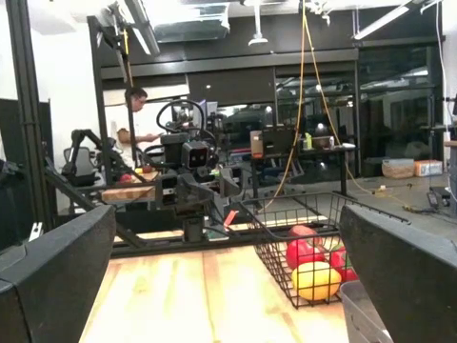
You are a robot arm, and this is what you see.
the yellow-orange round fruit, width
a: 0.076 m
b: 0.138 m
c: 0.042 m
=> a
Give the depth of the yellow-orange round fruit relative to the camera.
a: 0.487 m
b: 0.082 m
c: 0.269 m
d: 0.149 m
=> a
